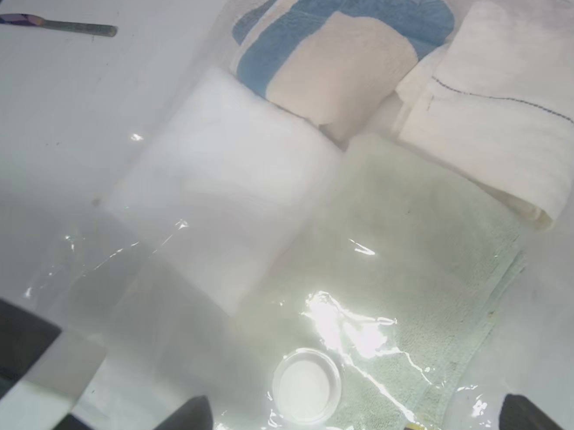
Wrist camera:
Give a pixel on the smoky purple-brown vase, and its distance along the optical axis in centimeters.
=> no smoky purple-brown vase in this image
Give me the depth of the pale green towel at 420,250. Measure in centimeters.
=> 23.6cm
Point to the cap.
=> 306,391
